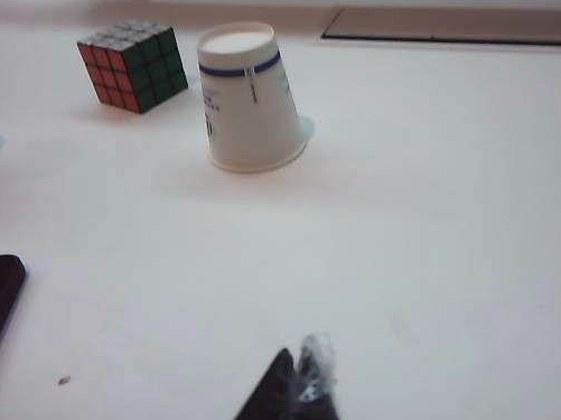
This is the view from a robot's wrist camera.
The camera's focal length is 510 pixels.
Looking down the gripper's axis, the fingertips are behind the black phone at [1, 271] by 5.6 inches.
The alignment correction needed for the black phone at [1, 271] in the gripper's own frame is 7.3 inches left and 4.7 inches down.
